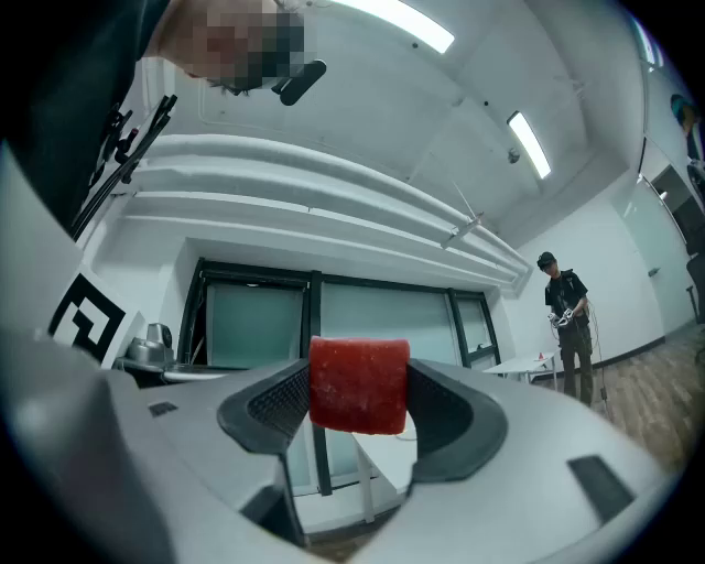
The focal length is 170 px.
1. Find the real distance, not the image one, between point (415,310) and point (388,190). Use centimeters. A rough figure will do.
127 cm
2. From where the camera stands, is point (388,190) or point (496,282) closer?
point (388,190)
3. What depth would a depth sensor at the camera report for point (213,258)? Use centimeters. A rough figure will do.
101 cm
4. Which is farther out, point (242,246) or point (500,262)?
point (500,262)
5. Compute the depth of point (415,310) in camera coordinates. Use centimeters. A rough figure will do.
172 cm
